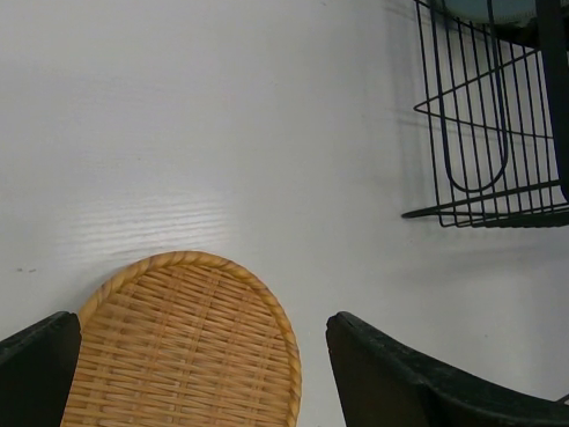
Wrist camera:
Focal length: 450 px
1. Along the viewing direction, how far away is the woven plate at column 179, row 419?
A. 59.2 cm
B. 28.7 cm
B.
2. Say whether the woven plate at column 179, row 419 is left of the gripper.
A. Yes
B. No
A.
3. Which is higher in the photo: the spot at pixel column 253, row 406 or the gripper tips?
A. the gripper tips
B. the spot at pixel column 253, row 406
A.
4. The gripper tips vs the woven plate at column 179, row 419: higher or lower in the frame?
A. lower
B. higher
B.
